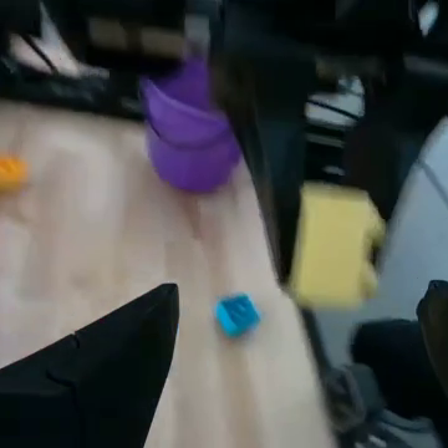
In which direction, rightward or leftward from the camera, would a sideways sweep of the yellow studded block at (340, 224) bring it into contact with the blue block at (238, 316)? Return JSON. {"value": "leftward"}
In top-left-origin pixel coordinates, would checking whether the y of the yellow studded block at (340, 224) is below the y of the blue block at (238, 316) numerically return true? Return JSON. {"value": "yes"}
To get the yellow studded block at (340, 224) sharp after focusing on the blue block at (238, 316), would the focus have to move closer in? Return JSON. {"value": "yes"}
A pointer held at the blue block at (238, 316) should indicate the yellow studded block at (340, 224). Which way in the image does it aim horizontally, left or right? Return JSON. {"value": "right"}
